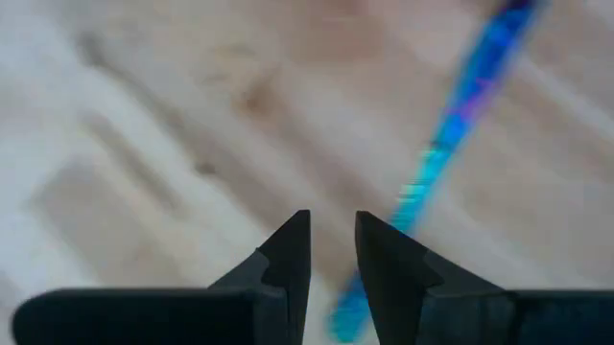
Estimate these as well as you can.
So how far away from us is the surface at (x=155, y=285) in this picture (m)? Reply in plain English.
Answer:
The camera depth at the surface at (x=155, y=285) is 0.179 m.
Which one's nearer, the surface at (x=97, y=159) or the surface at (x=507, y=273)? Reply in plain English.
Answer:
Checking the surface at (x=97, y=159) against the surface at (x=507, y=273), the one with less depth is the surface at (x=507, y=273).
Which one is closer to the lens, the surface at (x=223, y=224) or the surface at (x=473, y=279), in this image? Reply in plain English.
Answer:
When the surface at (x=223, y=224) and the surface at (x=473, y=279) are compared by distance to the camera, the closer is the surface at (x=473, y=279).
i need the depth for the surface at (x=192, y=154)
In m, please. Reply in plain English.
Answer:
The distance between the lens and the surface at (x=192, y=154) is 0.185 m.
